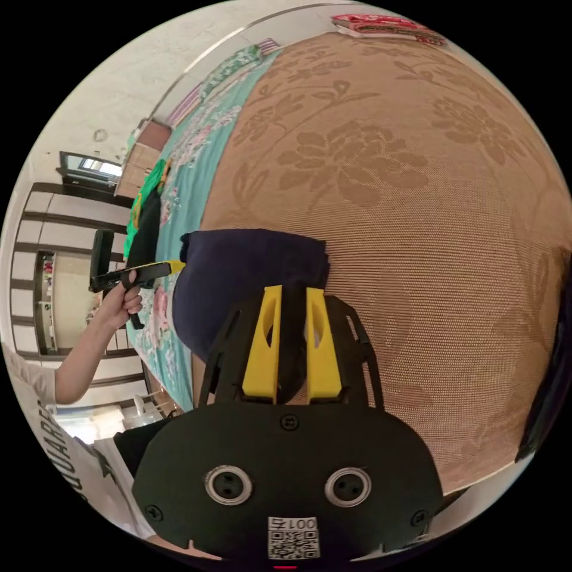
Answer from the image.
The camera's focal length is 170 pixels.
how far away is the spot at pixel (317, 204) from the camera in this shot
18.8 cm

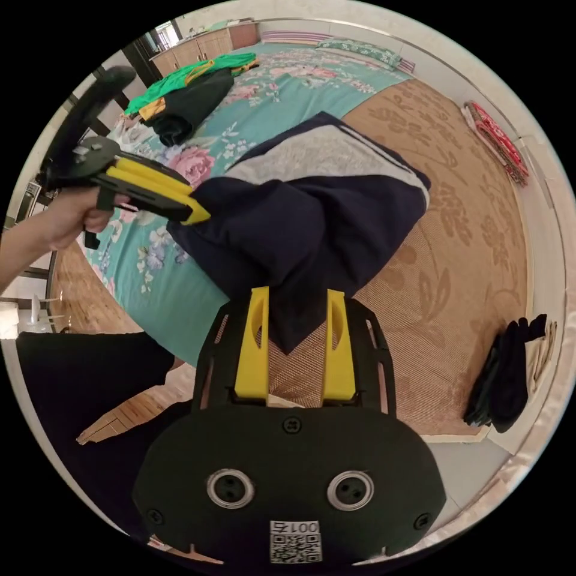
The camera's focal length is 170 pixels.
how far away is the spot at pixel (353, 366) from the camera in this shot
6.8 cm

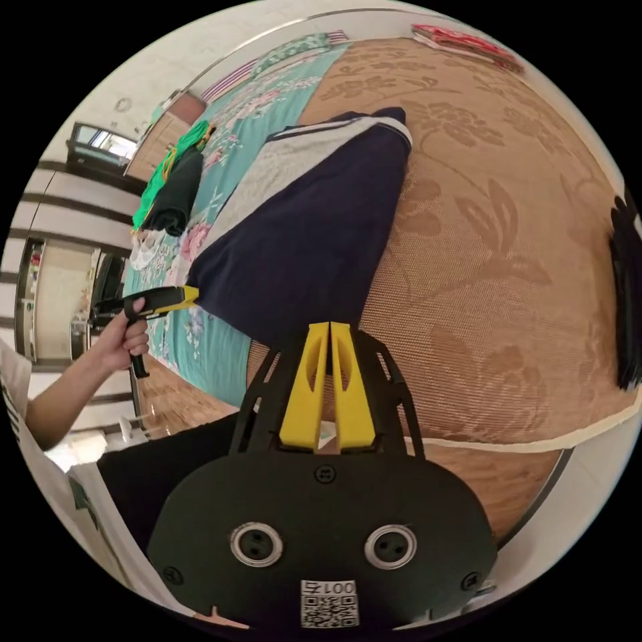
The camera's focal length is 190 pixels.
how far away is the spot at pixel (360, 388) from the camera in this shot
7.6 cm

